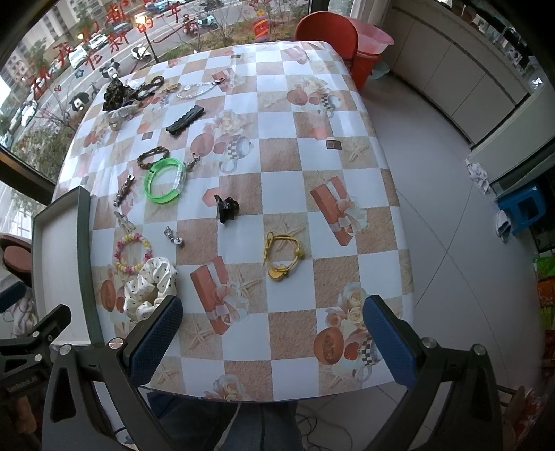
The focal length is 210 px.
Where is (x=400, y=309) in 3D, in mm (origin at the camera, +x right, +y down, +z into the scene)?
(182, 104, 249)

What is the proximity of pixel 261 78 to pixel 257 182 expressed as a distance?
0.267 m

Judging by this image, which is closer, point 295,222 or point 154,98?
point 295,222

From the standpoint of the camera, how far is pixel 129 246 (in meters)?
0.285

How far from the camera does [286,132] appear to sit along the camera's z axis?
0.328 m

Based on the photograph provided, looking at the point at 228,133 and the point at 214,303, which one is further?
the point at 228,133

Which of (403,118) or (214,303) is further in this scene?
(403,118)

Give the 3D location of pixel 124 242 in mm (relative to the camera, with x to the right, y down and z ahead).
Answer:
(-237, 9, 283)

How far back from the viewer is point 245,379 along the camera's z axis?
0.786 feet

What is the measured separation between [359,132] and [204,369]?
449 mm

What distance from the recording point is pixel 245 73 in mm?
374

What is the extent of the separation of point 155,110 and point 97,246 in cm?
30.3

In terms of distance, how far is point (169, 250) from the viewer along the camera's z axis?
0.284 m

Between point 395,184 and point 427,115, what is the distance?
0.834 meters

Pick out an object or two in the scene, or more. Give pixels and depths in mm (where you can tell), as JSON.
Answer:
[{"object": "red chair", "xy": [326, 33]}, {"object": "green bangle", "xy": [164, 179]}, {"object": "empty grey tray", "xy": [84, 250]}, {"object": "white dotted scrunchie", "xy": [149, 286], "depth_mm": 245}]

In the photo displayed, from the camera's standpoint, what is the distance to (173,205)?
29.9 centimetres

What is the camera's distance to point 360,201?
29.3 cm

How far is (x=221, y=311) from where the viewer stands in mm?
264
